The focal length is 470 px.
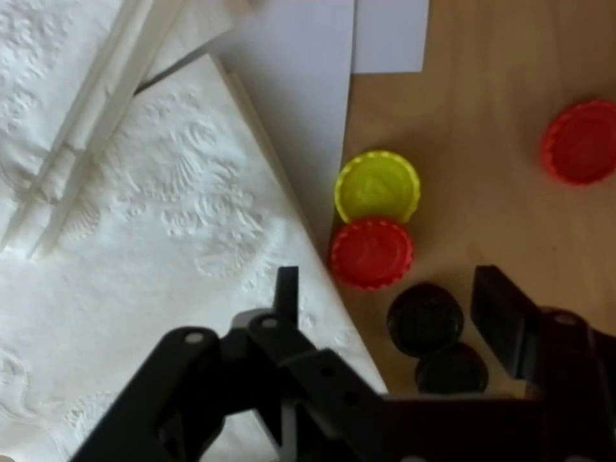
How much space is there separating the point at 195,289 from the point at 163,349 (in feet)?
0.21

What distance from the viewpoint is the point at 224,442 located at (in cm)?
20.5

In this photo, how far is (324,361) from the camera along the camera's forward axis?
0.321 ft

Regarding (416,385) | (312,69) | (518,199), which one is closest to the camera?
(312,69)

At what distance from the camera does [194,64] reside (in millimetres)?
152

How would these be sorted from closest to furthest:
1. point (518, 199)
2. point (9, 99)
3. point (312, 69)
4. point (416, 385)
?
point (9, 99), point (312, 69), point (518, 199), point (416, 385)

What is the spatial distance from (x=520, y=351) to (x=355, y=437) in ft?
0.26

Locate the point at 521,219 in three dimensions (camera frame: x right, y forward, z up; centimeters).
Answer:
(8.4, 18.6, 0.4)

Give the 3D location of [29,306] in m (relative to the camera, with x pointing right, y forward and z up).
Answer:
(-0.101, 0.170, -0.027)

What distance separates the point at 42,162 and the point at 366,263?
0.12m

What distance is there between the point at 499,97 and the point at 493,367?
0.12 m

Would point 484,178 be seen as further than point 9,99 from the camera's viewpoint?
Yes

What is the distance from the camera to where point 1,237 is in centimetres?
15.0

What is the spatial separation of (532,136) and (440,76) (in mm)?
42

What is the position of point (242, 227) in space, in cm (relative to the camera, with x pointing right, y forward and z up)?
(-2.3, 16.6, 0.1)

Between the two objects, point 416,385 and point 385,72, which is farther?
point 416,385

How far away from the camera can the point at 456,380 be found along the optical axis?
7.96 inches

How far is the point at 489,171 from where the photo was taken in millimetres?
179

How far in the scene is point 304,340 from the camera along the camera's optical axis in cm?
11.5

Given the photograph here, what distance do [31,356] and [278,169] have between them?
4.62 inches

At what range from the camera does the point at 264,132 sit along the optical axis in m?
0.17

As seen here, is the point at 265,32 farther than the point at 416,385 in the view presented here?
No

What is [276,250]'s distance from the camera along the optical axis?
17.2 centimetres
